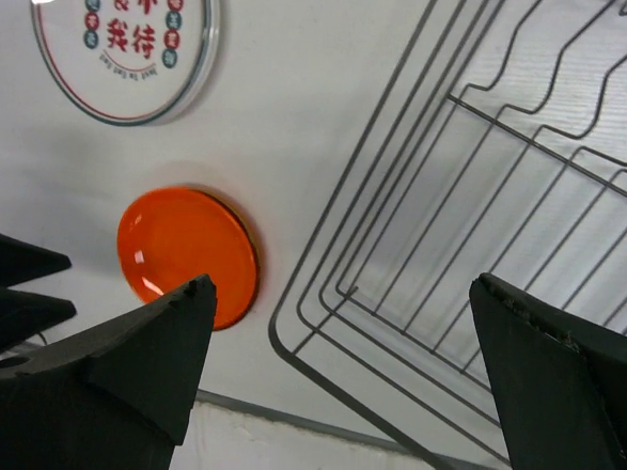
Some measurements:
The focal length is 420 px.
Input: Measured only along the gripper's pointing direction, how far away from the fingertips is the rack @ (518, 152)?
Options: 6.6 inches | 10.8 inches
Output: 6.6 inches
Input: How far apart sideways are the gripper tips and the orange plate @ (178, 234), and in what direction?
Options: right by 6.8 inches | left by 6.8 inches
Output: left by 6.8 inches
Input: Going 20 inches along the direction the fingers point: short of the orange plate still?
Options: Yes | No
Output: No
Input: Estimate the left/right move needed to align the gripper with the rack.
Options: right by 5.3 inches | left by 5.3 inches
Output: right by 5.3 inches
